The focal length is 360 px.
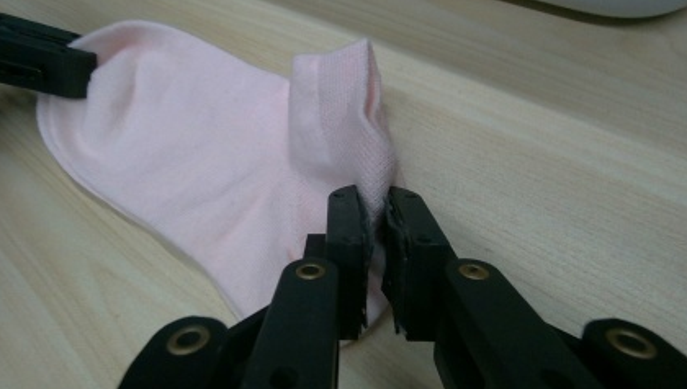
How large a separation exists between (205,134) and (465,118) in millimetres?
106

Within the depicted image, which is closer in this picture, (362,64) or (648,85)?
(362,64)

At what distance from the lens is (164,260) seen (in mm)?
136

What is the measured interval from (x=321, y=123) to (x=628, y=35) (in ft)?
0.40

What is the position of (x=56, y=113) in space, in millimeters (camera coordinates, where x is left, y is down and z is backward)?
(137, -39, -166)

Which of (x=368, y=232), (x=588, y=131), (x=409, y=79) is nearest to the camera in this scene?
(x=368, y=232)

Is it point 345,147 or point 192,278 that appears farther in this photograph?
point 192,278

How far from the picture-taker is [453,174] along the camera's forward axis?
12.6cm

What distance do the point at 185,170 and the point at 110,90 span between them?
0.194 feet

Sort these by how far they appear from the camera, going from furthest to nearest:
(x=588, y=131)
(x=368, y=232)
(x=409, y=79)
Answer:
1. (x=409, y=79)
2. (x=588, y=131)
3. (x=368, y=232)

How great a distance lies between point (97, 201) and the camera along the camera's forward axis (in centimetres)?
15.4

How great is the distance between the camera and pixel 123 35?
163 mm

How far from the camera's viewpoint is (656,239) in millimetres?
105

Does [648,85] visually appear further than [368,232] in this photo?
Yes

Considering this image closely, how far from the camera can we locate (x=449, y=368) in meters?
0.07

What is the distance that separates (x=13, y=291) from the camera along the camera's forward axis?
14.3 centimetres

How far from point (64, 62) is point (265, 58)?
0.09 metres

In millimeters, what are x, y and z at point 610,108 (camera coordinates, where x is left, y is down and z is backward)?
(-93, -30, -123)

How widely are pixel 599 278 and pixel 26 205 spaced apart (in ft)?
0.76

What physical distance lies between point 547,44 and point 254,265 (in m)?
0.14

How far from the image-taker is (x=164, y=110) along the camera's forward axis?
159mm

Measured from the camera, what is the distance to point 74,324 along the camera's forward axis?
132 millimetres

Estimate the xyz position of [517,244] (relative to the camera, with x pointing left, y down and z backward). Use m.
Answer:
(-0.055, 0.016, -0.112)
